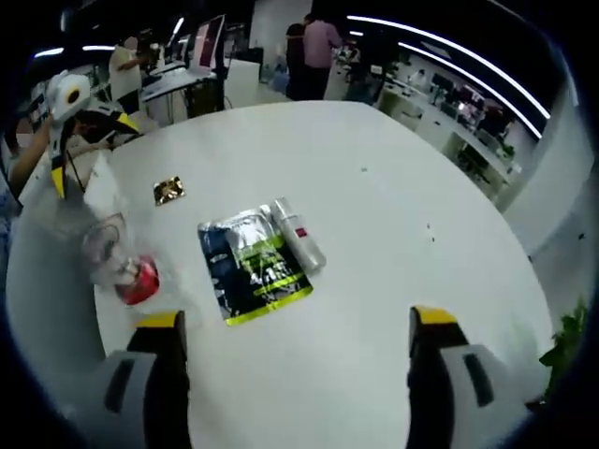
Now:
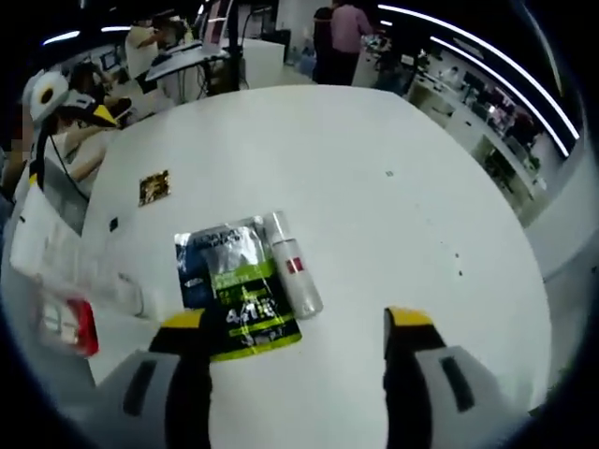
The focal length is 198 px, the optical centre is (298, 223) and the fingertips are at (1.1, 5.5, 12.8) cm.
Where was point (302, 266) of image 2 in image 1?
[305, 233]
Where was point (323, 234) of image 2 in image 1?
[316, 214]
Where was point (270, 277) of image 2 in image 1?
[281, 247]
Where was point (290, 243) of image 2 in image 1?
[293, 219]
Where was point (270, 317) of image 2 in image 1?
[285, 276]
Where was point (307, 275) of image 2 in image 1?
[310, 239]
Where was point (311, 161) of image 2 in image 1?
[300, 163]
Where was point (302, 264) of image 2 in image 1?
[305, 231]
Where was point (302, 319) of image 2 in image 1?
[311, 274]
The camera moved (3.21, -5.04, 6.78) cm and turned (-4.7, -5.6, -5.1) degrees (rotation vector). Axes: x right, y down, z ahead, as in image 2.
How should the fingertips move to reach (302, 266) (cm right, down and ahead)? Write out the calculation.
Match in image 1: (305, 233)
Lens distortion: small
Without the rotation = (305, 233) rotated by (4.7, 5.6, 5.1) degrees = (324, 218)
Parallax in y = 218 - 266 = -48 px
Pixels from centre = 218 - 223 = -5 px
Depth = (focal length * move down - pixels from centre * move ahead) / parallax = (198 * (-5.04) - (-5) * 6.78) / (-48) = (-997.92 - (-33.9)) / (-48) = -964.02 / (-48) = 20.1 cm
Right of the camera = (x - centre x) * depth / focal length = (302 - 298) * 20.1 / 198 = 0.4 cm
Down from the camera = (y - centre y) * depth / focal length = (266 - 223) * 20.1 / 198 = 4.4 cm
Offset = (right, down, depth) - fingertips = (0.4, 4.4, 20.1) - (1.1, 5.5, 12.8) = (-0.7, -1.1, 7.3) cm
Between the fingers? no
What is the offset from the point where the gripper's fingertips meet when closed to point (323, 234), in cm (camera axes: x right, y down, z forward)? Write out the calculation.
Match in image 1: (316, 214)
Lens distortion: small
Without the rotation = (316, 214) rotated by (4.7, 5.6, 5.1) degrees = (337, 200)
Parallax in y = 200 - 234 = -34 px
Pixels from centre = 200 - 223 = -23 px
Depth = (focal length * move down - pixels from centre * move ahead) / parallax = (198 * (-5.04) - (-23) * 6.78) / (-34) = (-997.92 - (-155.94)) / (-34) = -841.98 / (-34) = 24.8 cm
Right of the camera = (x - centre x) * depth / focal length = (323 - 298) * 24.8 / 198 = 3.1 cm
Down from the camera = (y - centre y) * depth / focal length = (234 - 223) * 24.8 / 198 = 1.4 cm
Offset = (right, down, depth) - fingertips = (3.1, 1.4, 24.8) - (1.1, 5.5, 12.8) = (2.0, -4.1, 12.0) cm
Between the fingers? no
